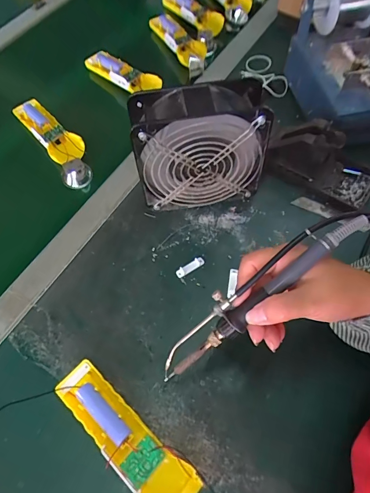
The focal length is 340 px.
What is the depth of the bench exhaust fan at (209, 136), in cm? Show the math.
Endpoints: (129, 119), (274, 119)
Real size ≈ 17.4 cm
Apparent size = 274 − 129 = 145 px
Distance = focal length × real size / apparent size = 340 × 17.4 / 145 = 40.8 cm
